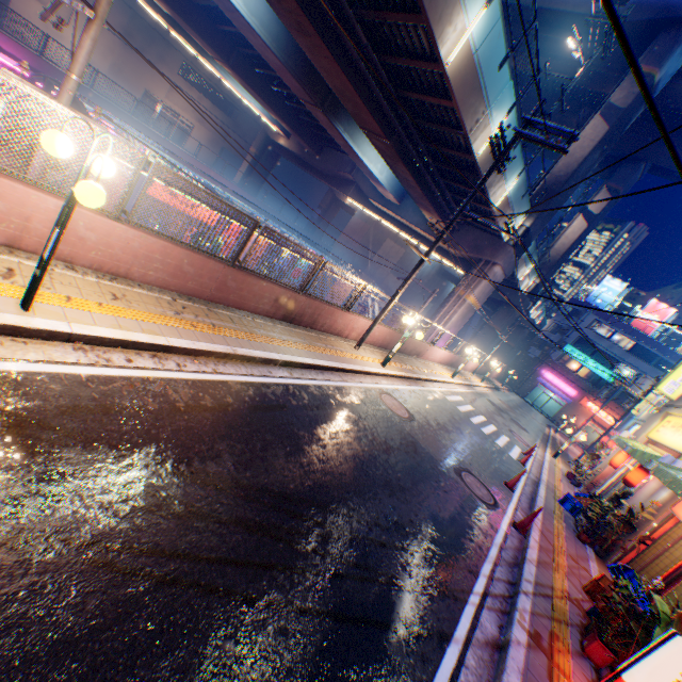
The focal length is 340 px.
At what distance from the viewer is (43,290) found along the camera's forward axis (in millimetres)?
4867

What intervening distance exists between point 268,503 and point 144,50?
5074 cm

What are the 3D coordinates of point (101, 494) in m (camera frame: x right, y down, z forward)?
(-2.30, 1.48, 3.28)

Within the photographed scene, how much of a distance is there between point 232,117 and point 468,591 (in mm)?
56810

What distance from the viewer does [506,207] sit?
20688 millimetres

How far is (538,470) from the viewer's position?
16094 mm

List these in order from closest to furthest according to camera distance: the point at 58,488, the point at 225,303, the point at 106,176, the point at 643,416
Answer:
the point at 58,488
the point at 106,176
the point at 225,303
the point at 643,416

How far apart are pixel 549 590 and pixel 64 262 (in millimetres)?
10715

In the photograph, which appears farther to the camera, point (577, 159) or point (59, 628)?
point (577, 159)

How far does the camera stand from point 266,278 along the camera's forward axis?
8.71m

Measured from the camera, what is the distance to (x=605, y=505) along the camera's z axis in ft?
36.6

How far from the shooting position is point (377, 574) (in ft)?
15.0

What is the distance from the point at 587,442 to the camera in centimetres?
4828

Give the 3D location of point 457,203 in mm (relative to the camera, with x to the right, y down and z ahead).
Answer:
(7908, -9352, 23109)

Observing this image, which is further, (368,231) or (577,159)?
(368,231)

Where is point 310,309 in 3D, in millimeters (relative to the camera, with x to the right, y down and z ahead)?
(-960, -993, 10773)

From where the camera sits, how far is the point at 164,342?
18.5 ft

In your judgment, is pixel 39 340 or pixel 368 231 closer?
pixel 39 340

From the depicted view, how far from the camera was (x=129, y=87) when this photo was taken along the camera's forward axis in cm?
3788

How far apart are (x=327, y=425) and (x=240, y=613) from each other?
4121mm

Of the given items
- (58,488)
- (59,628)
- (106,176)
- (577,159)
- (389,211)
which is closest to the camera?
(59,628)

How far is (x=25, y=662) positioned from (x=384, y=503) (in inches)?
192

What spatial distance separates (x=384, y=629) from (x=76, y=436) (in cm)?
406
